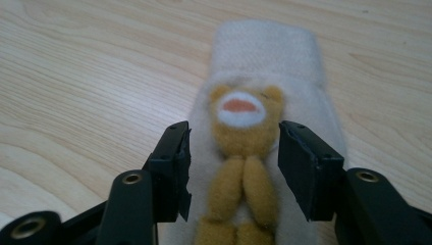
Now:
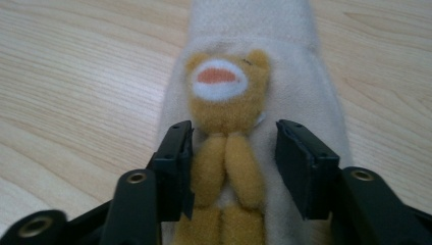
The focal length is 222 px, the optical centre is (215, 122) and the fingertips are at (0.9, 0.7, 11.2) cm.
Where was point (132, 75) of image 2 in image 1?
[159, 101]
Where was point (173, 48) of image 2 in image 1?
[196, 78]
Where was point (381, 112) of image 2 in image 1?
[383, 147]
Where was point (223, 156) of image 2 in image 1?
[242, 176]
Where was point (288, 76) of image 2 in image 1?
[299, 108]
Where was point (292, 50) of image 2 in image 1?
[302, 86]
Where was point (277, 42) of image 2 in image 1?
[289, 78]
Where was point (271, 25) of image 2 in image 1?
[284, 63]
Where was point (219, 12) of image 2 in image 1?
[238, 50]
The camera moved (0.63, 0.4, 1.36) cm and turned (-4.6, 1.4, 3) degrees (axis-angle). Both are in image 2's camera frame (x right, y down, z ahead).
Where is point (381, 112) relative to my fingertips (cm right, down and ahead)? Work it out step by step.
Same point in image 1: (383, 147)
Lens distortion: small
With the camera's turn undone = (383, 147) rotated by (4.6, -1.4, -3) degrees = (375, 120)
Shift in y = 120 - 112 = 8 px, too small to triangulate
Estimated depth ~ 12.4 cm
Right of the camera = (x - centre x) * depth / focal length = (381 - 215) * 12.4 / 222 = 9.3 cm
Down from the camera = (y - centre y) * depth / focal length = (112 - 122) * 12.4 / 222 = -0.6 cm
Offset = (right, down, depth) - fingertips = (9.3, -0.6, 12.4) - (0.9, 0.7, 11.2) = (8.4, -1.3, 1.2) cm
Between the fingers? no
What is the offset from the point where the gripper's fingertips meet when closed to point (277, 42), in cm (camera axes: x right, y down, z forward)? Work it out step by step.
Same point in image 1: (289, 78)
Lens distortion: small
With the camera's turn undone = (289, 78) rotated by (4.6, -1.4, -3) degrees = (282, 56)
Shift in y = 56 - 42 = 14 px
Pixels from centre = 56 - 122 = -66 px
Depth = (focal length * move down - pixels from centre * move ahead) / shift = (222 * 0.4 - (-66) * 1.36) / 14 = (88.8 - (-89.76)) / 14 = 178.56 / 14 = 12.8 cm
Right of the camera = (x - centre x) * depth / focal length = (277 - 215) * 12.8 / 222 = 3.6 cm
Down from the camera = (y - centre y) * depth / focal length = (42 - 122) * 12.8 / 222 = -4.6 cm
Offset = (right, down, depth) - fingertips = (3.6, -4.6, 12.8) - (0.9, 0.7, 11.2) = (2.7, -5.3, 1.6) cm
Between the fingers? no
